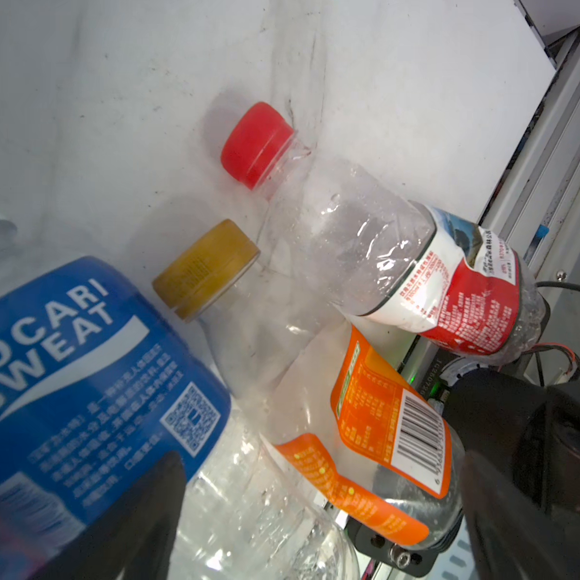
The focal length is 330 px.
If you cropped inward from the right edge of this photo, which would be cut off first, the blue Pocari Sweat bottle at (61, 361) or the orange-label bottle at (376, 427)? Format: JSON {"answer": "the orange-label bottle"}
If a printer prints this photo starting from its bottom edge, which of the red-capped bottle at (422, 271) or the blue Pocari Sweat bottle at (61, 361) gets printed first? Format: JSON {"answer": "the blue Pocari Sweat bottle"}
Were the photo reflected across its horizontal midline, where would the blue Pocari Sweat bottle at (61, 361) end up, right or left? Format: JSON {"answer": "left"}
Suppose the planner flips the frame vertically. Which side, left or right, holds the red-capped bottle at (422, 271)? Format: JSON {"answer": "right"}
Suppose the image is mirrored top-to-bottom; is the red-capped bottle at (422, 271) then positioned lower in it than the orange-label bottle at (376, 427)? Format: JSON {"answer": "yes"}
